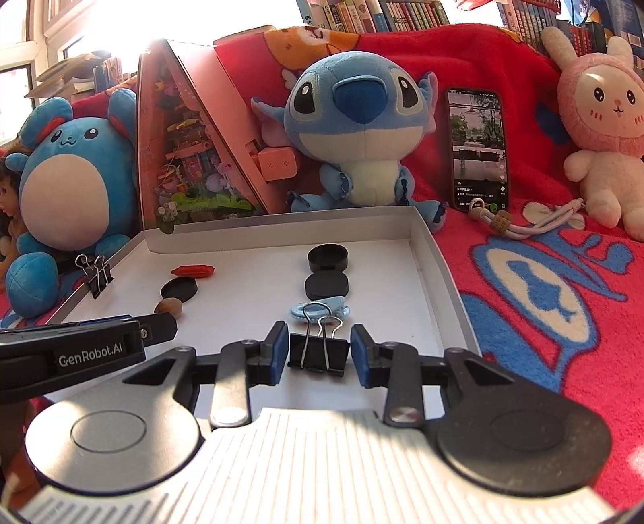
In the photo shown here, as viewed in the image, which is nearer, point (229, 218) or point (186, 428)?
point (186, 428)

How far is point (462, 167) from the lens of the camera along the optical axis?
326mm

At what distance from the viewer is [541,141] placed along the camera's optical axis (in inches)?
12.47

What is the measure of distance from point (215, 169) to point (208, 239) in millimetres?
74

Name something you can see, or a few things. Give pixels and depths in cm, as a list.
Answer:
- black binder clip (317, 352): 16.1 cm

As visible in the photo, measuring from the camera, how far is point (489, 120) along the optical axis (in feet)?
1.01

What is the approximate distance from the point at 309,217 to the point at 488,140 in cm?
24.8

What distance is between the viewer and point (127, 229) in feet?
1.08

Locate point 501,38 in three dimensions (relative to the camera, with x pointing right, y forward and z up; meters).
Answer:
(0.241, 0.259, 0.287)

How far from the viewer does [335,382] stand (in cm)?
15.7

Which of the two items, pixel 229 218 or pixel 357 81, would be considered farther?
pixel 229 218

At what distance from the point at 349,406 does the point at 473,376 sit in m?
0.09

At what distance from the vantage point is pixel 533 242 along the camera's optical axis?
9.62 inches

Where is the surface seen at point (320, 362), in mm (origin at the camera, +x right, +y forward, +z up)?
(1, 160, -59)

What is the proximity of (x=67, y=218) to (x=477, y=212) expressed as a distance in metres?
0.47

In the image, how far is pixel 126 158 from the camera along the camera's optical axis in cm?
29.9

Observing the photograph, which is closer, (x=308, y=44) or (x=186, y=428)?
(x=186, y=428)

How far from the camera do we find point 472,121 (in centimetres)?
31.4
